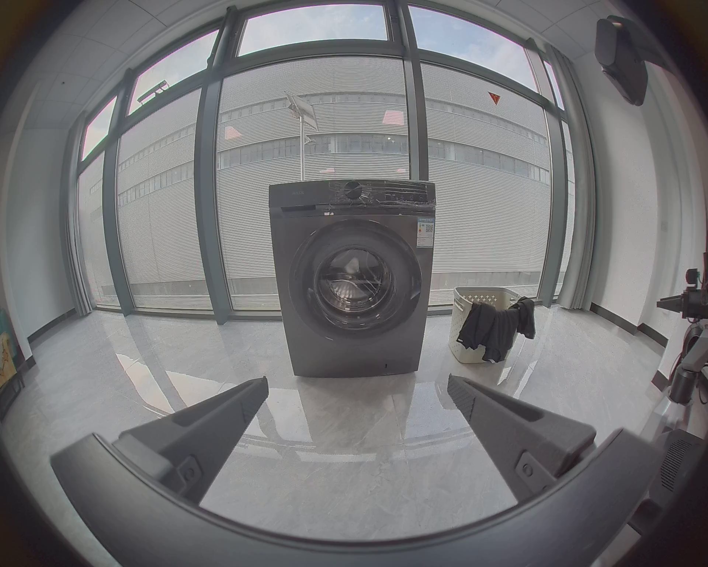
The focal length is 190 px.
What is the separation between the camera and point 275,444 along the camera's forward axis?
1.668ft

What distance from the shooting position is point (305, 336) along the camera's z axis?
75.4 centimetres

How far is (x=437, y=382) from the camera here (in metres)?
0.778

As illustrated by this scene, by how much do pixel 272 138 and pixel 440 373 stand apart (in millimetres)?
1740

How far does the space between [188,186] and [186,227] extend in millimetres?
322

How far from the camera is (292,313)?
0.721 metres

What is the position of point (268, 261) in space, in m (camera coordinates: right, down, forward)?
(-0.617, -0.162, 1.317)

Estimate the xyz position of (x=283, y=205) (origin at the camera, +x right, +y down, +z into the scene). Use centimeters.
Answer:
(-23.4, -26.0, 58.9)

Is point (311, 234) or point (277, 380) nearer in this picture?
point (311, 234)

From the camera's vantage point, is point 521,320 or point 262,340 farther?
point 262,340

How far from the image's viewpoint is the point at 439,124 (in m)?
1.029

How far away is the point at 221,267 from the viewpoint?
4.205ft

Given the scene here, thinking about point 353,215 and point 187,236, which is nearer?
point 353,215

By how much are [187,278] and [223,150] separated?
1.071 metres

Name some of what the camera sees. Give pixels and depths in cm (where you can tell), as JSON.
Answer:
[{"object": "machine", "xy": [351, 278], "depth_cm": 71.8}, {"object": "basket", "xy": [480, 299]}]

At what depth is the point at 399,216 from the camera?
61.8 cm

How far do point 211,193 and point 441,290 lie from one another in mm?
1877

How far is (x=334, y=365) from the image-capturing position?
80.3cm
